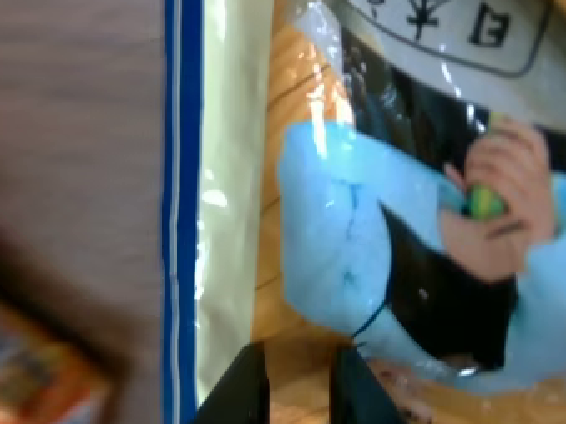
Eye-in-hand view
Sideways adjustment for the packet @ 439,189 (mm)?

right by 20

